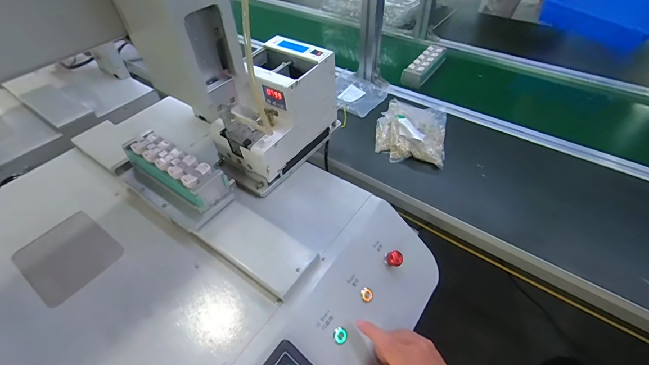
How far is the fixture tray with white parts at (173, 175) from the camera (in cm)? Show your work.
Edge pixels: (134, 139), (222, 198)
True size ≈ 16.9 cm
Size in the image = √((222 − 134)² + (198 − 139)²) = 106 px
Focal length ≈ 320 px
Distance = focal length × true size / size in the image = 320 × 16.9 / 106 = 51.0 cm
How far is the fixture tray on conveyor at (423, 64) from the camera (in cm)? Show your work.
Edge pixels: (443, 47), (404, 85)
True size ≈ 15.9 cm
Size in the image = √((443 − 404)² + (85 − 47)²) = 54 px
Distance = focal length × true size / size in the image = 320 × 15.9 / 54 = 94.2 cm
